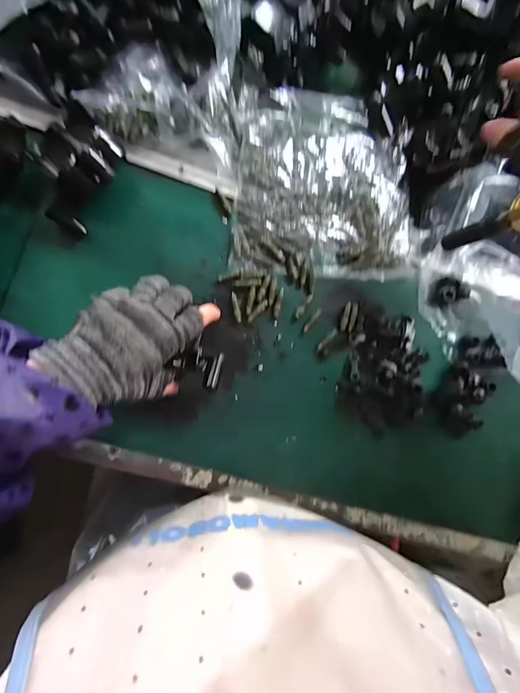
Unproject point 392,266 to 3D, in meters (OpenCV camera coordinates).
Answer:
(0.145, -0.088, 0.387)

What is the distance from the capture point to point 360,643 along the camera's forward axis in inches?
7.69

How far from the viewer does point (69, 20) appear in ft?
1.039

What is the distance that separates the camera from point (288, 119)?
1.257 feet

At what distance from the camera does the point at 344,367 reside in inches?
14.67

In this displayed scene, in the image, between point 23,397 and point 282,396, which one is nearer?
point 23,397

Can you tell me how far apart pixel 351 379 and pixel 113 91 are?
35.9 cm

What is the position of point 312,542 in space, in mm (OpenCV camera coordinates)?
(38, 142, 257)

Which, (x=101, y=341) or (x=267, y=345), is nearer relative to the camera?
(x=101, y=341)

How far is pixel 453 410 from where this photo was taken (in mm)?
383

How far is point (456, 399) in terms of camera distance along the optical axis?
1.255 ft

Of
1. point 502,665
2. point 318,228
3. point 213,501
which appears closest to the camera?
point 502,665

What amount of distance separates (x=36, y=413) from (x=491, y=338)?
430 mm

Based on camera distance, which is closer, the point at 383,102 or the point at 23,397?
the point at 23,397

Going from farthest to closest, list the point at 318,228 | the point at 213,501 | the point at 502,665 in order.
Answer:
the point at 318,228, the point at 213,501, the point at 502,665

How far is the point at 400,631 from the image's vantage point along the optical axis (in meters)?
0.204

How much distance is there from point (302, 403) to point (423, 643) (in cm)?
20.4

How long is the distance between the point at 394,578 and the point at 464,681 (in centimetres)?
5.9

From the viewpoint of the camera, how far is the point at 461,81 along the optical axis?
0.389 m

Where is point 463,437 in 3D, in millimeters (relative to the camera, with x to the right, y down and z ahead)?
(221, 98, 384)

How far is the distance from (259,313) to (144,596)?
246 millimetres

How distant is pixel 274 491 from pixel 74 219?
0.325 meters

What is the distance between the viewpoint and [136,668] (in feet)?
0.588
